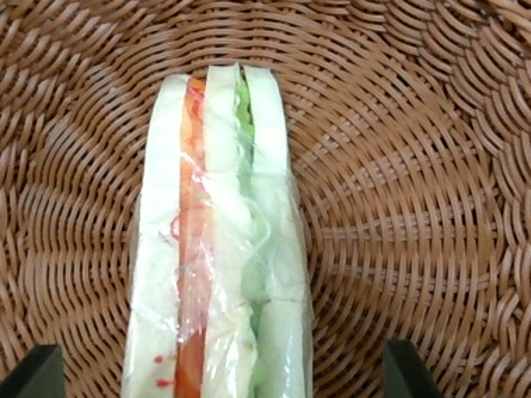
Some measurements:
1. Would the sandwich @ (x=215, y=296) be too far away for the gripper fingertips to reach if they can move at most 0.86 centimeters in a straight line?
yes
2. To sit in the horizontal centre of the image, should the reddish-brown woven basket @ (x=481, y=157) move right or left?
left
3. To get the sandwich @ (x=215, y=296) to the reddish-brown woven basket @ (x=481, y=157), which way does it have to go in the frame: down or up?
up
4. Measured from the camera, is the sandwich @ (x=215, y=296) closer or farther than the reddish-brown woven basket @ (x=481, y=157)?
closer
